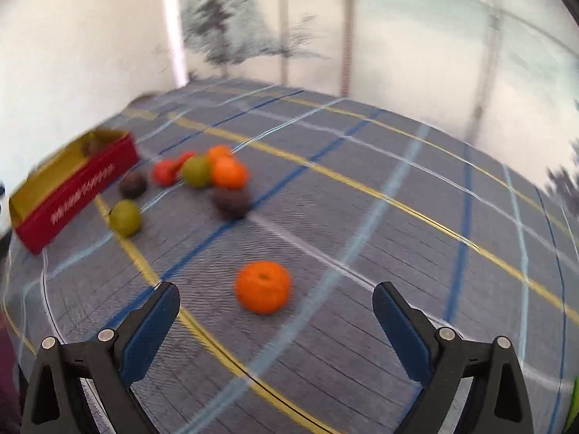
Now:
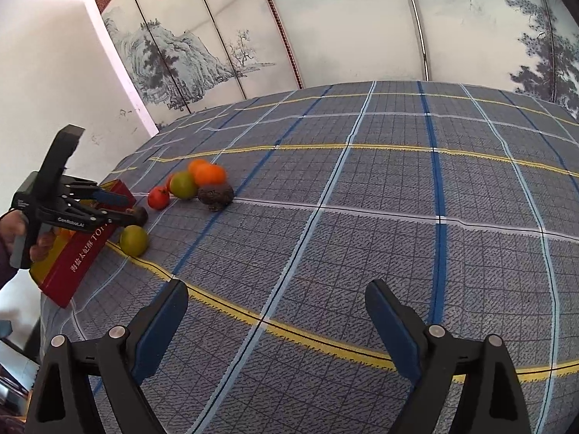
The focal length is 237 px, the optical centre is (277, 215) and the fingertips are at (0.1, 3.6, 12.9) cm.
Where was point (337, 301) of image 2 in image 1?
[328, 381]
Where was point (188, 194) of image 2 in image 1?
[199, 183]
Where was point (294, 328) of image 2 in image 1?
[280, 394]
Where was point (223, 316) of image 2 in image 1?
[208, 355]
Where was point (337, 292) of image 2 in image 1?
[331, 373]
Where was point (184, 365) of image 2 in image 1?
[156, 390]
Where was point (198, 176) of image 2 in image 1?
[217, 172]
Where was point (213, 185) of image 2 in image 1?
[231, 191]
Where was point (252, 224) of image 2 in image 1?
[262, 256]
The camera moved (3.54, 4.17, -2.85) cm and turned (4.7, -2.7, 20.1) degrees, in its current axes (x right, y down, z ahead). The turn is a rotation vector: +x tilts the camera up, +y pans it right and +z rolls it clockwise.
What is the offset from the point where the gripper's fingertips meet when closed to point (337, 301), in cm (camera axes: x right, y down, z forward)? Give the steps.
Match in image 1: (328, 381)
Lens distortion: too large to triangulate
Depth ≈ 13.8 cm
Right of the camera ≈ 3.8 cm
Down from the camera ≈ 5.4 cm
Offset = (right, down, depth) - fingertips = (3.8, 5.4, 13.8) - (0.1, 3.6, 12.9) = (3.7, 1.8, 0.9) cm
Would the fingertips close on that exact spot? no
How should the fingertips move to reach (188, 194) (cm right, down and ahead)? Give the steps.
Match in image 1: (199, 183)
Lens distortion: small
With the camera's turn undone = (199, 183) rotated by (-4.7, 2.7, -20.1) degrees = (208, 229)
Parallax in y = 229 - 194 = 35 px
Pixels from centre = 229 - 215 = 14 px
Depth = (focal length * move down - pixels from centre * move ahead) / parallax = (237 * 4.17 - 14 * (-2.85)) / 35 = (988.29 - (-39.9)) / 35 = 1028.19 / 35 = 29.4 cm
Right of the camera ≈ -11.6 cm
Down from the camera ≈ -2.7 cm
Offset = (right, down, depth) - fingertips = (-11.6, -2.7, 29.4) - (0.1, 3.6, 12.9) = (-11.7, -6.3, 16.5) cm
Would the fingertips close on that exact spot? no
